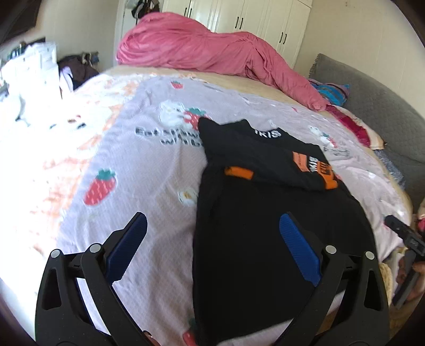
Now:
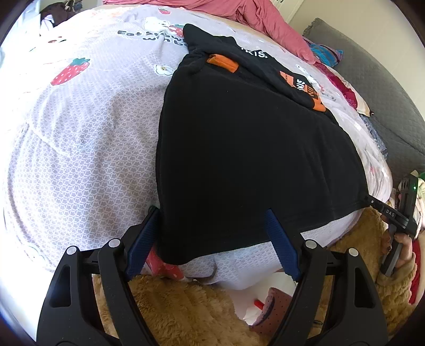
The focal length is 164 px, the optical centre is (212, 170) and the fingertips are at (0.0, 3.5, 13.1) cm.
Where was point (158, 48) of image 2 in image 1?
[177, 163]
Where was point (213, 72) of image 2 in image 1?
[231, 191]
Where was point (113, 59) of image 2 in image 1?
[138, 177]
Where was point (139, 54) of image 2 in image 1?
[161, 172]
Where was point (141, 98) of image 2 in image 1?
[174, 242]
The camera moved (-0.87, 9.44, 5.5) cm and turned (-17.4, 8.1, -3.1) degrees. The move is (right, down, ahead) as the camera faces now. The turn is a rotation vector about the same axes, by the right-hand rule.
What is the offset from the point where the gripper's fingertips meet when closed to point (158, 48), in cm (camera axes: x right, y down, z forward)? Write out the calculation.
Match in image 1: (177, 163)
Lens distortion: too large to triangulate
Estimated depth ≈ 20.5 cm
Right of the camera ≈ -8.9 cm
Down from the camera ≈ -19.9 cm
Offset = (right, down, depth) - fingertips = (-8.9, -19.9, 20.5) - (0.0, 3.5, 13.1) = (-8.9, -23.4, 7.4) cm
Is that point where the fingertips would close? no
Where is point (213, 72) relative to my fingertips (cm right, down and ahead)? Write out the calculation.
Match in image 1: (231, 191)
Lens distortion: too large to triangulate
Estimated depth ≈ 18.8 cm
Right of the camera ≈ 0.1 cm
Down from the camera ≈ -12.7 cm
Offset = (right, down, depth) - fingertips = (0.1, -12.7, 18.8) - (0.0, 3.5, 13.1) = (0.1, -16.2, 5.7) cm
Is that point where the fingertips would close? no
